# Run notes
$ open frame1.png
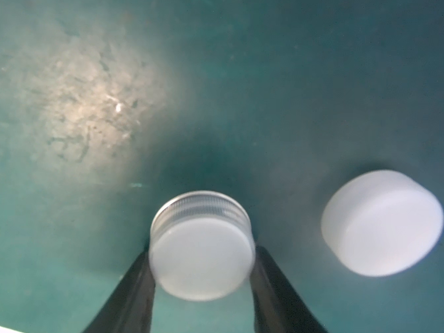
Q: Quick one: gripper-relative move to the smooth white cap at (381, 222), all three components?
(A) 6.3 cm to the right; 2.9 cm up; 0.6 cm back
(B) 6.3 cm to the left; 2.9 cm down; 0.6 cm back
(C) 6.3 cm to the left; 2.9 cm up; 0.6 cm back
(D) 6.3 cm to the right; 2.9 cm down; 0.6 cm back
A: (A)
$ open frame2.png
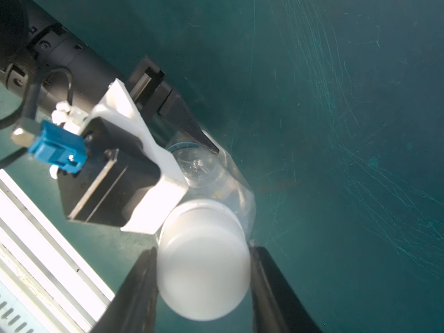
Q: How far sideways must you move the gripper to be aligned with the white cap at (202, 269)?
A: 0.2 cm to the right
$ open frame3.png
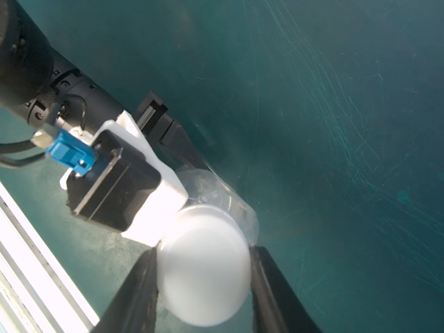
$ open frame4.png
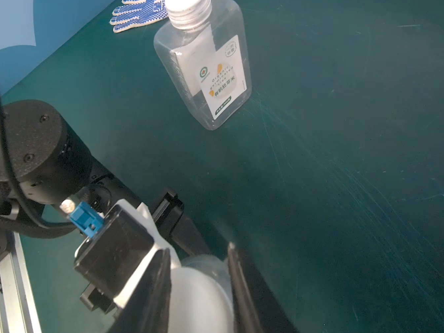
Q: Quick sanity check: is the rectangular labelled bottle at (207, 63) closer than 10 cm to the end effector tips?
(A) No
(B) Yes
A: (A)
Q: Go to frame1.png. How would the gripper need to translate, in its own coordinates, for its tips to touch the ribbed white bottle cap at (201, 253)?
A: 0.2 cm to the right; 1.9 cm up; 1.0 cm back
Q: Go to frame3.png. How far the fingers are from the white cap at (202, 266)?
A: 0.8 cm
